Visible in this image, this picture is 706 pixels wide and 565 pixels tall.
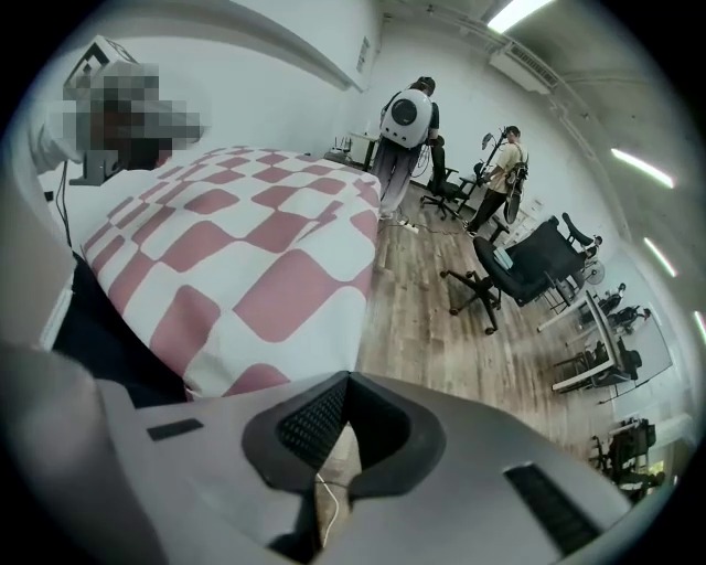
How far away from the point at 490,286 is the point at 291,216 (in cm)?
145.6

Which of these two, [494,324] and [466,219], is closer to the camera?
[494,324]

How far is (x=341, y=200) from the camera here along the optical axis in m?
0.298

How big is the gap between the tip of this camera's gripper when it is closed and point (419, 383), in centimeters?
93.7

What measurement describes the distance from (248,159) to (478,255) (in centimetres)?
132.9

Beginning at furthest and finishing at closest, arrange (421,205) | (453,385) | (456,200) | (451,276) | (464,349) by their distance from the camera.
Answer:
(456,200) → (421,205) → (451,276) → (464,349) → (453,385)

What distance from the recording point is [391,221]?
5.788 feet

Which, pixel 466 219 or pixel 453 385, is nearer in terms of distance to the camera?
pixel 453 385

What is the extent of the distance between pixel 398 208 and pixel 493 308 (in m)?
1.636

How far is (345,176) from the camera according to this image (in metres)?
0.381

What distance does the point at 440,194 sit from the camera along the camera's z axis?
6.780ft

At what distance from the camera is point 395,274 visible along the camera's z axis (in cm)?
127.3

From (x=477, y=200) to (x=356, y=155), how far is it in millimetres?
2665

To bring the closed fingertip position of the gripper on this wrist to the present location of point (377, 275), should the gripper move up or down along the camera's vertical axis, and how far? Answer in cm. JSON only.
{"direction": "up", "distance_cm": 16.2}

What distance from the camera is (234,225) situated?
0.197m

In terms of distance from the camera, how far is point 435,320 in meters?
1.094

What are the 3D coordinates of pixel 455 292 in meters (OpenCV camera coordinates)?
(0.893, 0.026, 1.312)

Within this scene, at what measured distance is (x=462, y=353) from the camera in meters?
0.985

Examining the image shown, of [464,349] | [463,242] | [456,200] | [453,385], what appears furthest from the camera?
[456,200]

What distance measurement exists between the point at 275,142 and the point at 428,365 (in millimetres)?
2026

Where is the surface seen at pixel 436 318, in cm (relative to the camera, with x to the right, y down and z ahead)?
(60.0, 20.3, 110.7)

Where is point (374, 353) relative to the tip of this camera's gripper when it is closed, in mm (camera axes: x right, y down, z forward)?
(129, 297, 771)

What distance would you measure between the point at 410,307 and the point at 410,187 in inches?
111.27

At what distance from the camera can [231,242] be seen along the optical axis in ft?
0.590

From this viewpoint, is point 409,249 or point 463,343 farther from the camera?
point 409,249

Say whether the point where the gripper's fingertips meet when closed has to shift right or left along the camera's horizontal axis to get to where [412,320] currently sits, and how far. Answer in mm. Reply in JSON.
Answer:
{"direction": "right", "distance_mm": 401}

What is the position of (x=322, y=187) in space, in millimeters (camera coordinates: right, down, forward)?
(-62, -217, 314)
